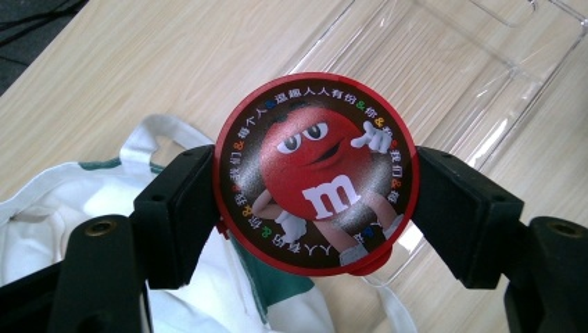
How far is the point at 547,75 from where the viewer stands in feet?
0.978

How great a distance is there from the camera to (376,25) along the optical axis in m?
0.315

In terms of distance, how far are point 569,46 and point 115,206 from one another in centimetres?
46.2

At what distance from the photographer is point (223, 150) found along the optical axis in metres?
0.094

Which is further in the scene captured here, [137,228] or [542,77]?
[542,77]

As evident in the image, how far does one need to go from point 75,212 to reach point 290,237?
0.294 meters

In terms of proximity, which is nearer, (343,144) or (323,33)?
(343,144)

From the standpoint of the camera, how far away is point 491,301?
278 millimetres

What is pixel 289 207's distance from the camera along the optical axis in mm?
90

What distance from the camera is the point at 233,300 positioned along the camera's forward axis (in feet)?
0.921

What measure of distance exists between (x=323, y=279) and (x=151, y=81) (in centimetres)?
27.4

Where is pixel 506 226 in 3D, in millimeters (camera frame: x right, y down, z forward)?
(51, 14, 71)

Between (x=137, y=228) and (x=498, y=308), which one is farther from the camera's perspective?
(x=498, y=308)

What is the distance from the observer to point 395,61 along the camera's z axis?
309 mm

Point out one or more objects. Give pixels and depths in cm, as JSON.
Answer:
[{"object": "round red candy tin", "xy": [316, 172], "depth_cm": 9.2}, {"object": "tote bag", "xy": [85, 208], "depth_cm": 26.8}]

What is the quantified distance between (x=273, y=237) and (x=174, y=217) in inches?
1.20

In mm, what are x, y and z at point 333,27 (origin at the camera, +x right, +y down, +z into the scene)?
(42, -148, 317)

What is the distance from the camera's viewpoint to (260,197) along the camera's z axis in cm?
9.1
